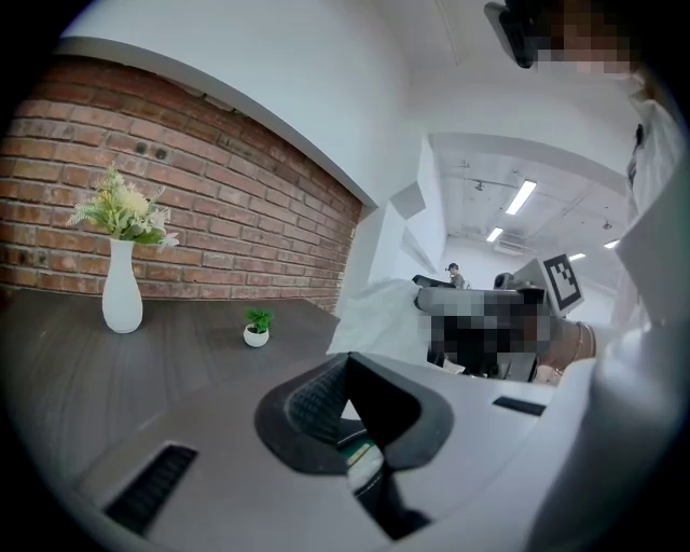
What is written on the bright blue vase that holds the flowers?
The vase is white, with no visible writing.

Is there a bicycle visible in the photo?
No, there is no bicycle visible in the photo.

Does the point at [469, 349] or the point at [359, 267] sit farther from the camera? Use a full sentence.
Given the point at [469, 349] and the point at [359, 267], the farther one from the lens is the point at [359, 267].

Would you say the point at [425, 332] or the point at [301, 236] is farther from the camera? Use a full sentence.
When the point at [425, 332] and the point at [301, 236] are compared by camera distance, the farther is the point at [301, 236].

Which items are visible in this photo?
The view includes a vase of flowers, a small potted plant, a dark tabletop, a brick wall, ceiling lights and parts of a gripper.

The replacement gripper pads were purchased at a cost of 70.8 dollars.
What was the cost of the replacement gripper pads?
The replacement gripper pads cost 70.8 dollars.

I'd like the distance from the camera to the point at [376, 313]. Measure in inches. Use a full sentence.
The point at [376, 313] has a depth from the camera of 6.2 in.

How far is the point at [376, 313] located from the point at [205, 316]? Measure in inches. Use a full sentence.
The actual distance between the point at [376, 313] and the point at [205, 316] is close to 20.4 in.

